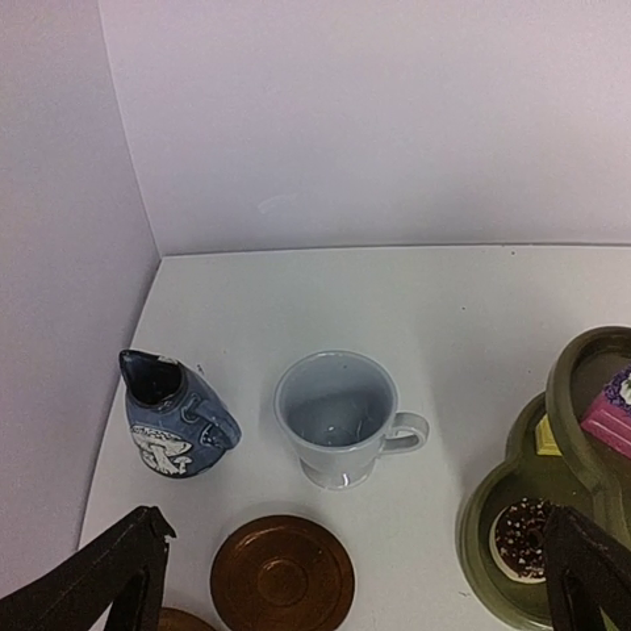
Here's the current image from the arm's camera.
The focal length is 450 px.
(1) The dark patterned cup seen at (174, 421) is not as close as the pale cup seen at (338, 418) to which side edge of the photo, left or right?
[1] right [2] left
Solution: [1]
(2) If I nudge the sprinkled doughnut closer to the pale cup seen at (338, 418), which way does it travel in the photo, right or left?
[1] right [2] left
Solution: [2]
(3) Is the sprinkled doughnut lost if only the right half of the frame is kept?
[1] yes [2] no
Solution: [2]
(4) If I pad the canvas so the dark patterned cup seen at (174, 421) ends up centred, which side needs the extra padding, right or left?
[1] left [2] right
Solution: [1]
